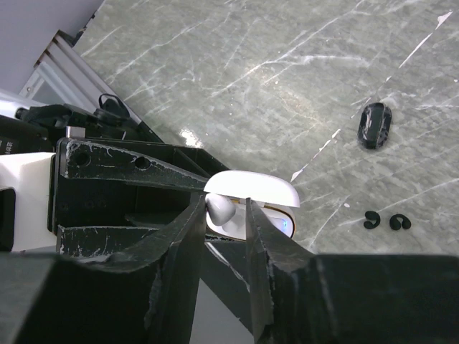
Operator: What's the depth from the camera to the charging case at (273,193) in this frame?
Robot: The charging case at (273,193) is at a depth of 14.5 centimetres.
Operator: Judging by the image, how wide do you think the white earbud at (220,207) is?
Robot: To fit around the white earbud at (220,207), the fingers should spread 1.4 centimetres.
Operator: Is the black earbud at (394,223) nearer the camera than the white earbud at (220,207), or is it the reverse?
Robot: Of the two, the black earbud at (394,223) and the white earbud at (220,207), the one nearest the camera is the white earbud.
